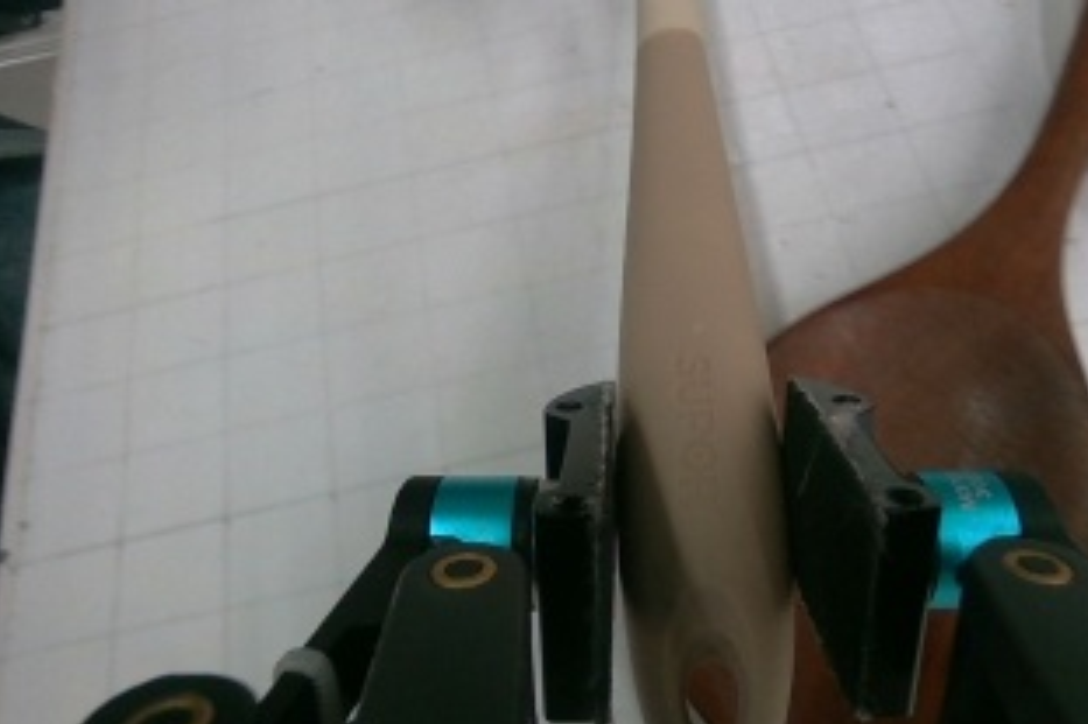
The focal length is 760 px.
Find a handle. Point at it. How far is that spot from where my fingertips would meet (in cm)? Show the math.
Where the fingertips would meet: pixel (683, 462), depth: about 11.2 cm
Handle: pixel (701, 543), depth: about 8.6 cm
Forward = object depth - fingertip depth = 8.6 - 11.2 = -2.6 cm
Right of the fingertips: about 0.0 cm
Down from the fingertips: about 0.8 cm
Straight-line distance = sqrt(forward^2 + right^2 + down^2) = sqrt((-2.6)^2 + 0.0^2 + 0.8^2) = 2.7 cm
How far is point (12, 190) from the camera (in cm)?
28.7
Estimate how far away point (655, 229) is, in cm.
12.0
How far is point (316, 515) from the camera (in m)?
0.157
